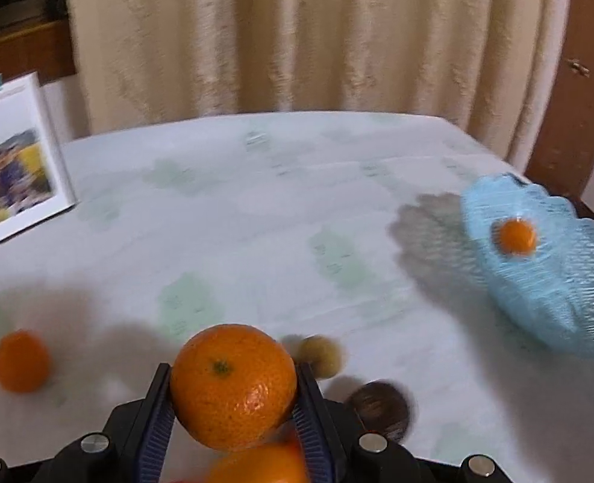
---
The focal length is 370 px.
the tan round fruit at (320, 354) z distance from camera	0.200 metres
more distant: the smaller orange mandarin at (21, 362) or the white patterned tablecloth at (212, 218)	the white patterned tablecloth
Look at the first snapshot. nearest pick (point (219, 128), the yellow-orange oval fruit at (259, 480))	the yellow-orange oval fruit at (259, 480)
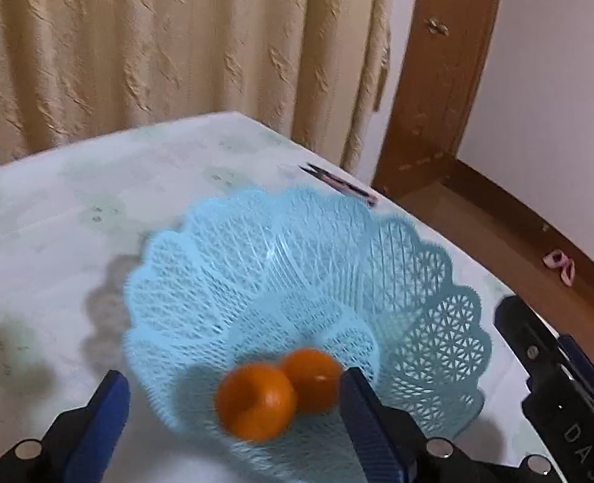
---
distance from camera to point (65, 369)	0.187 metres
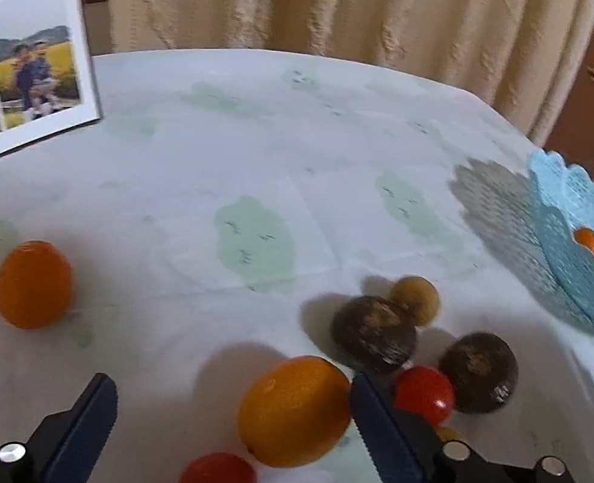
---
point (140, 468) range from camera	0.107 metres
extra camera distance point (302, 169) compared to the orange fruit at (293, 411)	0.155 metres
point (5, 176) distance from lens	0.199 metres
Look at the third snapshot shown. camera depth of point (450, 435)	0.123 metres
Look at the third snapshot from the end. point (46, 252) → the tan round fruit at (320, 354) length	0.239 metres
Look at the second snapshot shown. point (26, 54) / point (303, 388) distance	0.600 metres
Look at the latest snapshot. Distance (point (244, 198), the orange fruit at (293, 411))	0.147 metres
